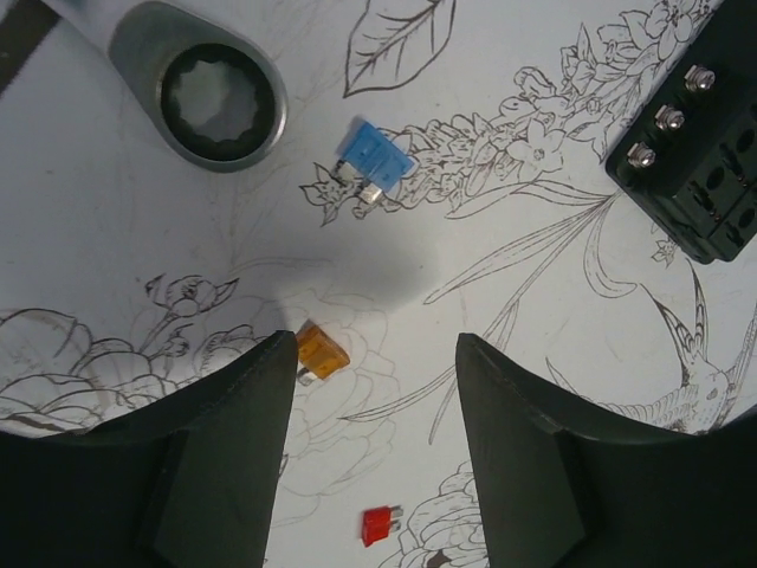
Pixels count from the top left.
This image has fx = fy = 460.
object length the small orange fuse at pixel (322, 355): 0.019 metres
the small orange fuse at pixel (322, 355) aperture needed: 0.014 metres
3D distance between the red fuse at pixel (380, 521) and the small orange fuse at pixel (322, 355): 0.103 metres
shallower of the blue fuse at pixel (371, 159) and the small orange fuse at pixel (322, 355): the blue fuse
